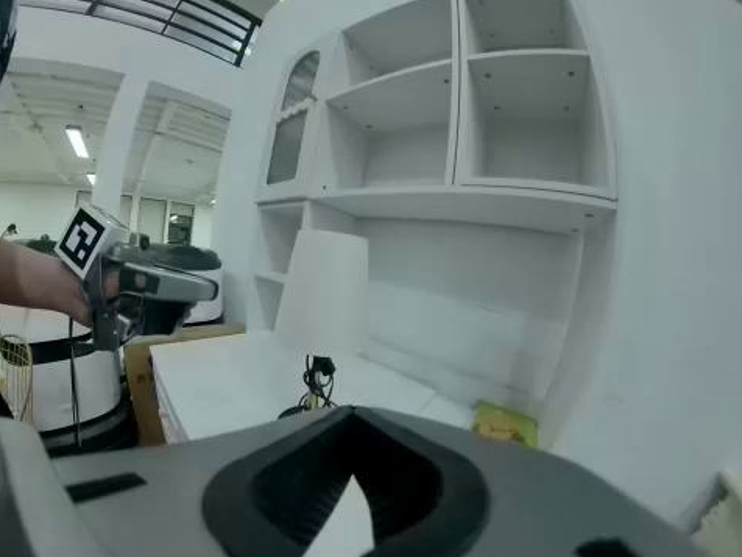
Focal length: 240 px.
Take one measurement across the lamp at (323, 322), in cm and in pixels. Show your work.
Real span ≈ 13.3 cm
Endpoints: (276, 320), (364, 325)
Apparent span = √((364 − 276)² + (325 − 320)²) = 88 px
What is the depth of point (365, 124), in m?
0.710
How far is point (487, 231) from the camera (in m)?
0.604
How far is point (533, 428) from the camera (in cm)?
46.1
